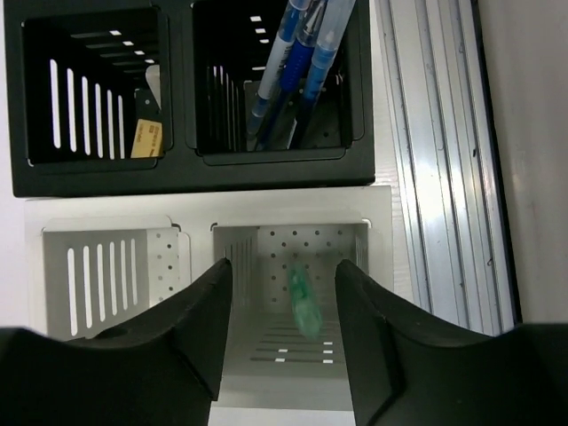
- Would the beige eraser at (x=147, y=133) be in the half of this photo touching the neighbouring image if the neighbour went on the right?
- No
- The gripper is over the blue pens at (x=297, y=71) and must go to the beige eraser at (x=147, y=133). Which way across the image should it move, right or left?
- Left
